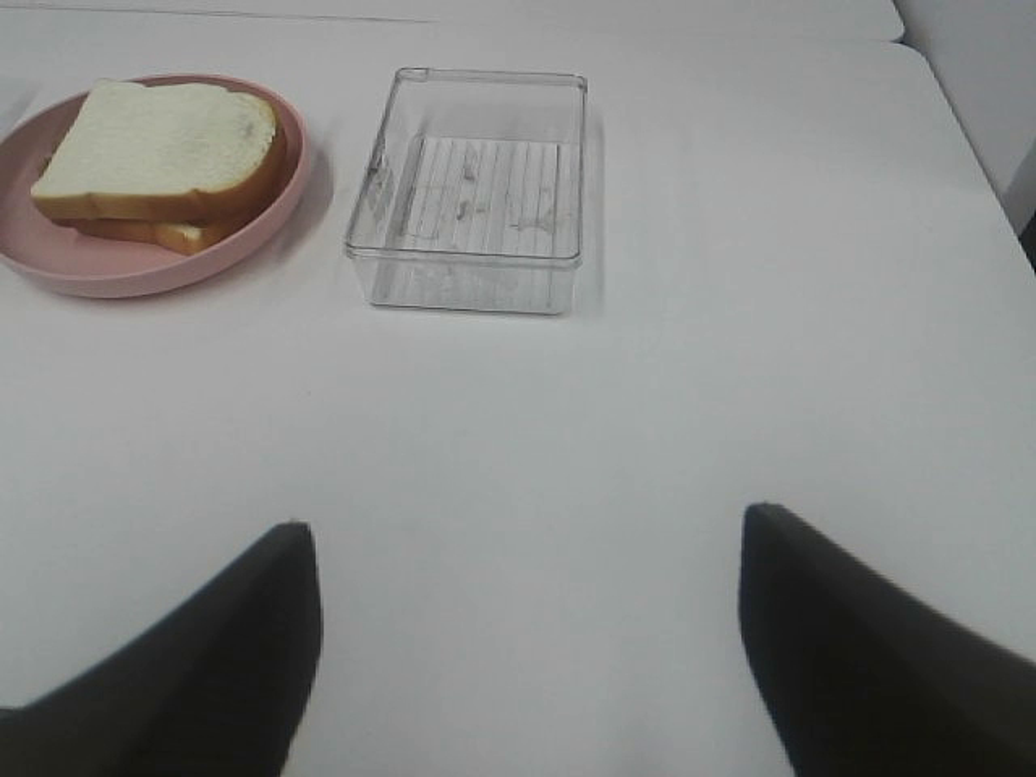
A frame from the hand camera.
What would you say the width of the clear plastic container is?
146 mm
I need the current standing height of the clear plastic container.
44 mm
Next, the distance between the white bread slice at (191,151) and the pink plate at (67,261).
101 mm
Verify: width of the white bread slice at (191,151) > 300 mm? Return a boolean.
False
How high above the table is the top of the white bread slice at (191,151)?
57 mm
